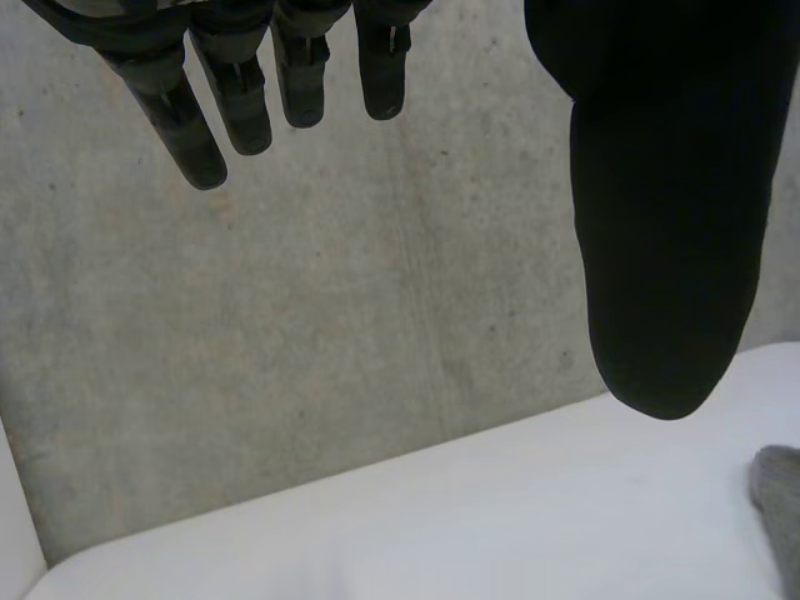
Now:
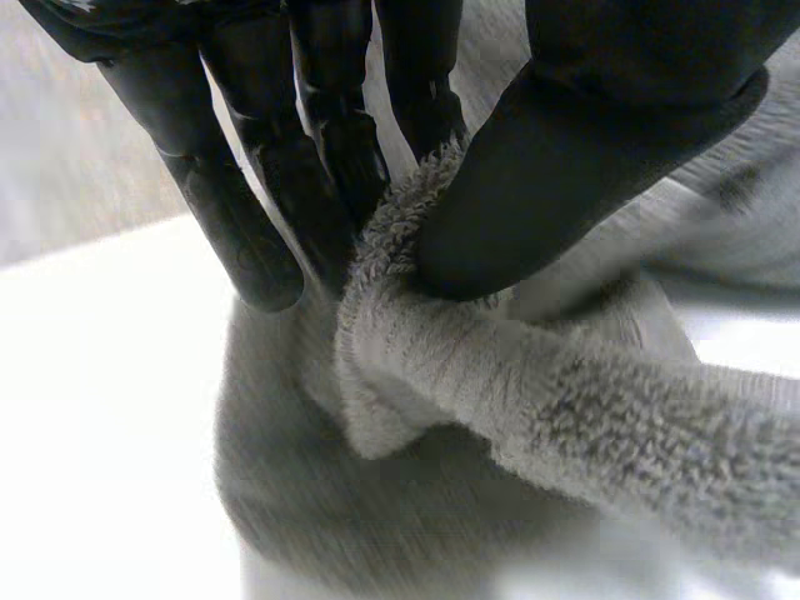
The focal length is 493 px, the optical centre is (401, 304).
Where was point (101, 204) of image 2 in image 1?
[218, 477]
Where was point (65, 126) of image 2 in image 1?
[205, 411]
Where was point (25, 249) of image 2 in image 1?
[143, 518]
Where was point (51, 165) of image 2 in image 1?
[186, 443]
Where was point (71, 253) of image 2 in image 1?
[184, 526]
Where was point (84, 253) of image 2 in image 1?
[197, 528]
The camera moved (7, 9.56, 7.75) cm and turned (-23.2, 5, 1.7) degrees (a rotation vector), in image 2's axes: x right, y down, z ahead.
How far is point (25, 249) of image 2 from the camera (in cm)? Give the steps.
Match in image 1: (143, 518)
Lens distortion: small
Corrected for the turn = (143, 518) rotated by (23.2, -5, -1.7) degrees = (115, 319)
Parallax in x = 115 - 25 = 90 px
Pixels from centre = 115 - 401 = -286 px
Depth = (focal length * move right - pixels from centre * move ahead) / parallax = (493 * 7 - (-286) * 7.75) / 90 = (3451 - (-2216.5)) / 90 = 5667.5 / 90 = 63.0 cm
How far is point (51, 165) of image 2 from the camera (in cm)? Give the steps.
Match in image 1: (186, 443)
Lens distortion: small
Corrected for the turn = (186, 443) rotated by (23.2, -5, -1.7) degrees = (142, 248)
Parallax in x = 142 - 51 = 91 px
Pixels from centre = 142 - 401 = -259 px
Depth = (focal length * move right - pixels from centre * move ahead) / parallax = (493 * 7 - (-259) * 7.75) / 91 = (3451 - (-2007.25)) / 91 = 5458.25 / 91 = 60.0 cm
